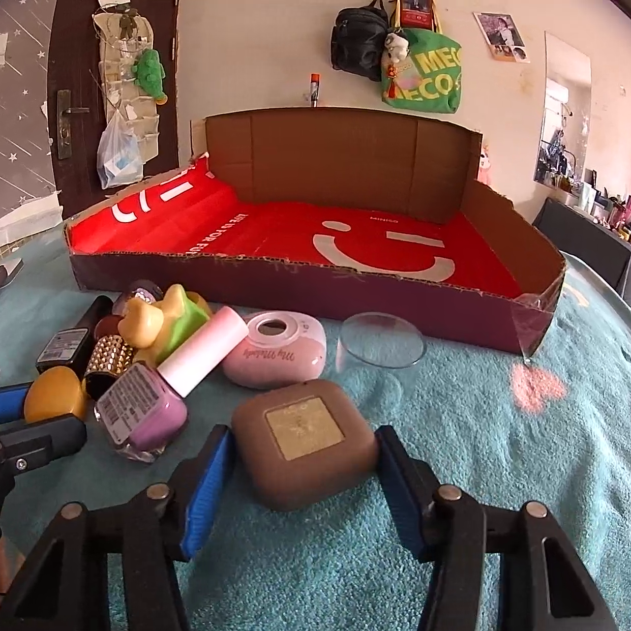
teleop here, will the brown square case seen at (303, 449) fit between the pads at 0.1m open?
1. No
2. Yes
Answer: 2. Yes
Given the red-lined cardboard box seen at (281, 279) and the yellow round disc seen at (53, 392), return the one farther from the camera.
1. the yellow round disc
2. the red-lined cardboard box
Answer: 2. the red-lined cardboard box
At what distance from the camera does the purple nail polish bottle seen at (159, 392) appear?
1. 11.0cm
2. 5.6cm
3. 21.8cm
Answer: 1. 11.0cm
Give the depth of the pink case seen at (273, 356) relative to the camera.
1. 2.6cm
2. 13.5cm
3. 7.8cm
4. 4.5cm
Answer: 2. 13.5cm
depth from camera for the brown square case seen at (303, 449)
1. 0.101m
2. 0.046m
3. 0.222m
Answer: 1. 0.101m
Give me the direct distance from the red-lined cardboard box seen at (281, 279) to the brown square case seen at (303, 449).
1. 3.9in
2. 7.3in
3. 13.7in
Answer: 1. 3.9in
